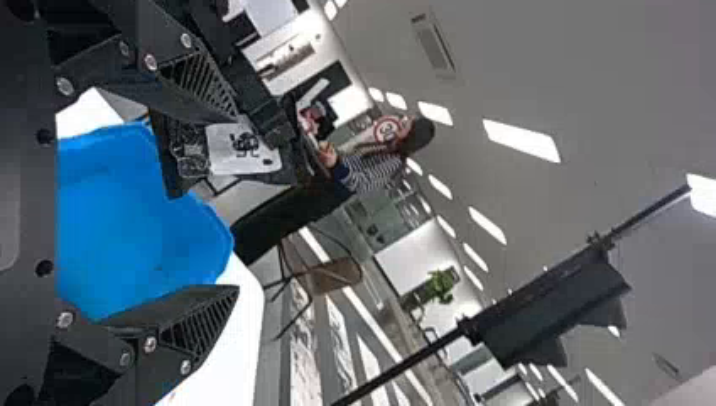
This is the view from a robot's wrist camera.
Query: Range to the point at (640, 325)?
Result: approximately 3.61 m
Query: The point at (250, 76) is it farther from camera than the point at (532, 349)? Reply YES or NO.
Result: NO
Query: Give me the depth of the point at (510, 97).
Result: approximately 3.51 m
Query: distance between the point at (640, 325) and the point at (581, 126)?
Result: approximately 2.23 m
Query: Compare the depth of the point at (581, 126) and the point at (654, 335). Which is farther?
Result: the point at (654, 335)
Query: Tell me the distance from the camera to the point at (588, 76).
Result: approximately 2.56 m
